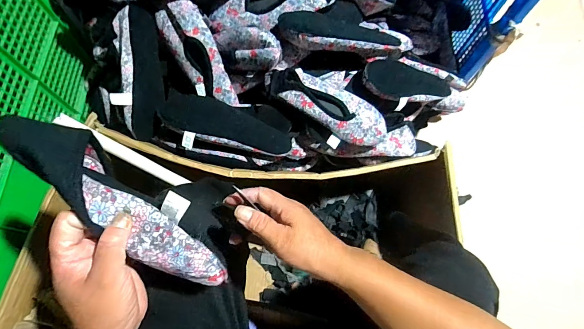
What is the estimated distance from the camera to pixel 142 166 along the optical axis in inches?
24.91

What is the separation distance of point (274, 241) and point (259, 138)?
1.173ft

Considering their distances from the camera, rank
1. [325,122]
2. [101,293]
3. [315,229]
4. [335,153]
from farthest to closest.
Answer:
[335,153], [325,122], [315,229], [101,293]

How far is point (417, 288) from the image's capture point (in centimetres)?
33.3

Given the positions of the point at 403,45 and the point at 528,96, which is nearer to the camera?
the point at 403,45

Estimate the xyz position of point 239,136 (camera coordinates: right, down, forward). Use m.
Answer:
(-0.106, -0.057, 0.659)

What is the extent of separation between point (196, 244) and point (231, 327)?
191 mm

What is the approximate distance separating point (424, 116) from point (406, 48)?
24.3cm

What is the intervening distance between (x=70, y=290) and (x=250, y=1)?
0.583 meters

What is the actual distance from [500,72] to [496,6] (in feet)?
2.373

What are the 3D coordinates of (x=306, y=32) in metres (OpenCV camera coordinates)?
(0.026, -0.236, 0.585)

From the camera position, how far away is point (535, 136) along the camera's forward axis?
1290 mm

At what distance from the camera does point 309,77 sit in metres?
0.641

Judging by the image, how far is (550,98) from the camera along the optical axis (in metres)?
1.256

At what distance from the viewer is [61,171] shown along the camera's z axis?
275 millimetres

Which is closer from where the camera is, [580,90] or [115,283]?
[115,283]

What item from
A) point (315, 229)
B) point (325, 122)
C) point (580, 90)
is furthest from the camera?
point (580, 90)

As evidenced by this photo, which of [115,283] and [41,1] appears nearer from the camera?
[115,283]

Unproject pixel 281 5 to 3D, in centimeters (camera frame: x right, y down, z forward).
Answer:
(-2.1, -31.0, 63.9)

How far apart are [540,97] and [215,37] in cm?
130.8

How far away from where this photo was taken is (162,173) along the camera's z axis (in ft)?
2.122

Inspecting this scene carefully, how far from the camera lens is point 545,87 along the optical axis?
1265 mm

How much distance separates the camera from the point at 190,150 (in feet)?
2.160
